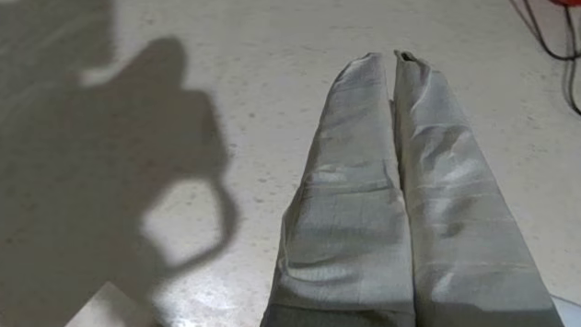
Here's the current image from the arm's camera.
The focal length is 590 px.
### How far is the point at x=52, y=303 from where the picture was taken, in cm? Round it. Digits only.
37

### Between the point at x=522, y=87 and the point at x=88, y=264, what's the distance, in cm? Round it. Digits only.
37

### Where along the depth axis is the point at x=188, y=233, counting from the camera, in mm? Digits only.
404

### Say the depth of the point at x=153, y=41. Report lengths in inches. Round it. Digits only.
16

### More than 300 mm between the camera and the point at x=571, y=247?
Yes

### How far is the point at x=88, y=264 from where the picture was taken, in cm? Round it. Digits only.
38

